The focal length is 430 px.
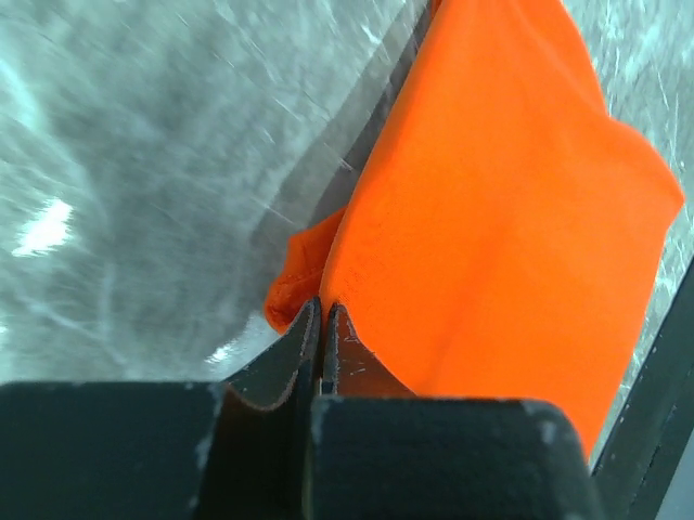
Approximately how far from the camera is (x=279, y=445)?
50 millimetres

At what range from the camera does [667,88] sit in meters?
0.300

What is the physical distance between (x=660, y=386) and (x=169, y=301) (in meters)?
0.397

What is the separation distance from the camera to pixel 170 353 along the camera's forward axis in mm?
166

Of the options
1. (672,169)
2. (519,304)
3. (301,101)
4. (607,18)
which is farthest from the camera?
(672,169)

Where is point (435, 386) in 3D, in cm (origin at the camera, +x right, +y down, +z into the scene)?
(4.5, 6.2, 21.2)

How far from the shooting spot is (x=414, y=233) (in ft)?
0.639

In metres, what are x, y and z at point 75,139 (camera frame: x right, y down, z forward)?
(-0.090, -0.041, 0.141)

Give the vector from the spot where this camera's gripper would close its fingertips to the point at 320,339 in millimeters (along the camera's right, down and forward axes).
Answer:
(-1, 3, -36)

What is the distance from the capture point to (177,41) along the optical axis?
0.151 meters

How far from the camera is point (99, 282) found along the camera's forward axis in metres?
0.150

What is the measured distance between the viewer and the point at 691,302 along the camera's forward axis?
0.362 metres

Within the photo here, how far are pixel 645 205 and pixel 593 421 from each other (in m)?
0.146

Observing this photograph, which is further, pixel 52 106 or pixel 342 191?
pixel 342 191

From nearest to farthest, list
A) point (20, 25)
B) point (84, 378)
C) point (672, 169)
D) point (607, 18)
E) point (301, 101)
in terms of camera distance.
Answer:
point (20, 25) → point (84, 378) → point (301, 101) → point (607, 18) → point (672, 169)

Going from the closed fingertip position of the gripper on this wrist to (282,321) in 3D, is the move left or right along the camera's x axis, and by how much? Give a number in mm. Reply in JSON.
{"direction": "left", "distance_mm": 20}

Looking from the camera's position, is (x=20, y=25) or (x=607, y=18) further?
(x=607, y=18)

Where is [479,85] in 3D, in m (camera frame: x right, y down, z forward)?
(0.064, -0.085, 0.202)

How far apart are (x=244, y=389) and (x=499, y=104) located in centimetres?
19.3

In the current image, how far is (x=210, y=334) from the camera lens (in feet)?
0.564

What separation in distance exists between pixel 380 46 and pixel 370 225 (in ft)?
0.268

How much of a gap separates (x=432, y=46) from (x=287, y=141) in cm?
7.9

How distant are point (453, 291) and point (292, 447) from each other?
0.167 meters

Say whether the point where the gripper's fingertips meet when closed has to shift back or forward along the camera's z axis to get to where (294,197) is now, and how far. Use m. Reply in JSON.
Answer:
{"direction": "forward", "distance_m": 0.031}

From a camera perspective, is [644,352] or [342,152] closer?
[342,152]

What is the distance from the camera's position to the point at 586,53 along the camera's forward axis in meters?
0.236

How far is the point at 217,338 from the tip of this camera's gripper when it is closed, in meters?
0.054
